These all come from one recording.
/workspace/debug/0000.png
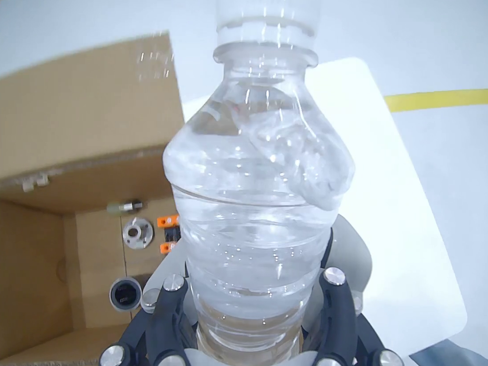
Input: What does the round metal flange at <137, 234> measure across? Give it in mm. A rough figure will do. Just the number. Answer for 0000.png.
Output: 55
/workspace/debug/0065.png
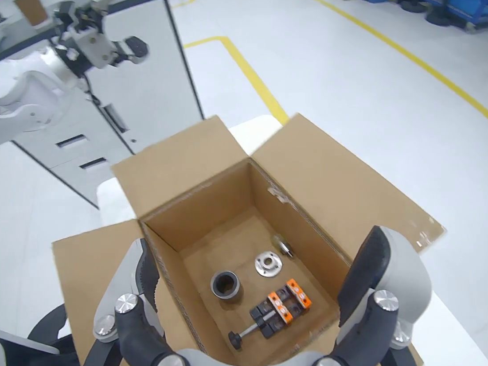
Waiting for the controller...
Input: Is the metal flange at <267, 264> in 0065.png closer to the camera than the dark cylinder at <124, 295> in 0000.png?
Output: Nope
